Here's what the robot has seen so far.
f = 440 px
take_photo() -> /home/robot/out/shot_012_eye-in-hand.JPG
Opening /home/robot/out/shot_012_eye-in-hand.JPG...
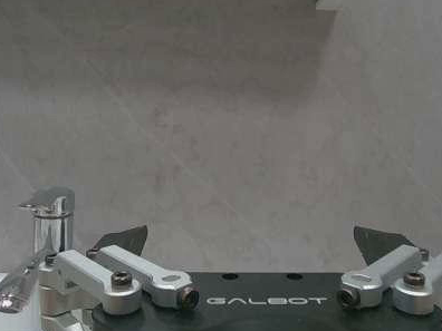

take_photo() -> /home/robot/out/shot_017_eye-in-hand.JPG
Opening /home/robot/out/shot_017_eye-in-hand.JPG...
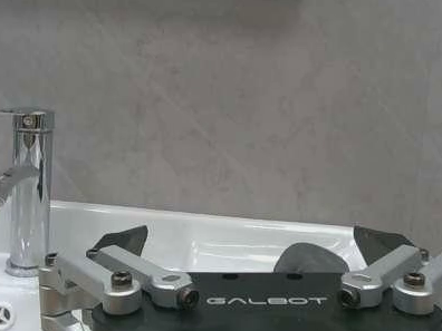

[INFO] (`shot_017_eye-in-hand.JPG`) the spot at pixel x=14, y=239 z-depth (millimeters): 513
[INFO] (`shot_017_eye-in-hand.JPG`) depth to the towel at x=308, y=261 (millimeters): 462
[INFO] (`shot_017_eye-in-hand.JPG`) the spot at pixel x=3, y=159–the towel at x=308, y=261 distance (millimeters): 408
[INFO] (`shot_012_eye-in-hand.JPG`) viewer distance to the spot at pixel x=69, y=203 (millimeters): 484
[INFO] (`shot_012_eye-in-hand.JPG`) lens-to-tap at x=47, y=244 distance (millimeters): 481
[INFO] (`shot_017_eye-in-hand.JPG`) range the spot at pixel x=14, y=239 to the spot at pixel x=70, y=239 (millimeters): 69
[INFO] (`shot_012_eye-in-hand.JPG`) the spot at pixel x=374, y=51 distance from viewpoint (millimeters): 553
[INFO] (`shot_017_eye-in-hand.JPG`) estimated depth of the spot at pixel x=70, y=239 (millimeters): 562
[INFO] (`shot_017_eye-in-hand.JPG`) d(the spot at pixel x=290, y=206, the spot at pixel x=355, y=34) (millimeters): 247
